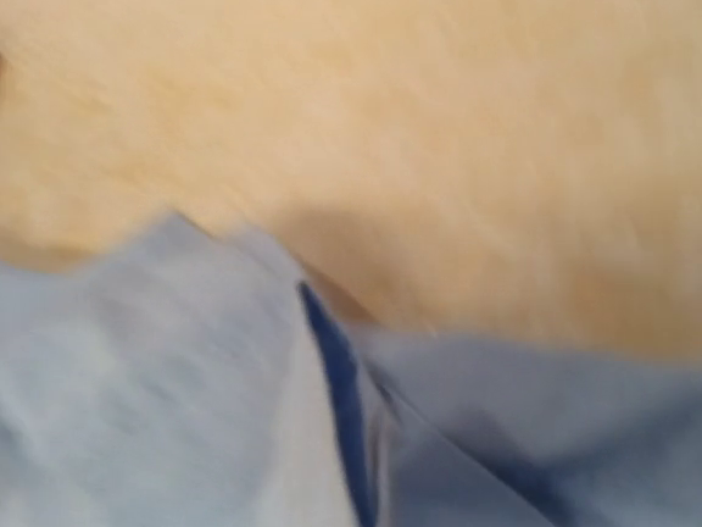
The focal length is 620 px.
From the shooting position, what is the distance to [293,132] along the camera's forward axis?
0.325 m

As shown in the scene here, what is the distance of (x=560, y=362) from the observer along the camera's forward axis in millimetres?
201

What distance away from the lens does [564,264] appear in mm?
238

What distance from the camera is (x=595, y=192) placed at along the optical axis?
24.2cm

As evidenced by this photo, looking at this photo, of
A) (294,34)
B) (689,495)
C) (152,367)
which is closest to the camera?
(689,495)

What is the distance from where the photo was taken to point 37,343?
0.222 metres

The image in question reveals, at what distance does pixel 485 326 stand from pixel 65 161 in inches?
12.71

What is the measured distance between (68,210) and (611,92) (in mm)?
333

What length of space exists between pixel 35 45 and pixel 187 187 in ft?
0.970

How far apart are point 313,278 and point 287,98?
0.112m

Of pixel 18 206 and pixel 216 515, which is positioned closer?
pixel 216 515

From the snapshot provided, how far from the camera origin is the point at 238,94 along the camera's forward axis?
1.168ft

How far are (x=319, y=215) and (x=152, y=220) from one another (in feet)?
0.368

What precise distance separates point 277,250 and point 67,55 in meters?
0.348

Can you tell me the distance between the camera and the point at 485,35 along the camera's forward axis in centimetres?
29.3

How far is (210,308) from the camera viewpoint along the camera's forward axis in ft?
0.740

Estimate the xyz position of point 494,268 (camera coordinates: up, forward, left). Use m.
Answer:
(-0.002, 0.250, -0.058)

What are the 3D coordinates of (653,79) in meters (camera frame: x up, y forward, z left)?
(0.079, 0.246, -0.130)

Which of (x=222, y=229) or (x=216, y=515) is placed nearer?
(x=216, y=515)

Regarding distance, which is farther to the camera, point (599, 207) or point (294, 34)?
point (294, 34)

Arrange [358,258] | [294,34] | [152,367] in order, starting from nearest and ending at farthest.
[152,367] → [358,258] → [294,34]

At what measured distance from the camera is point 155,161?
1.207ft

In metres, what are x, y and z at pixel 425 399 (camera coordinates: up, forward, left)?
(-0.047, 0.213, -0.026)
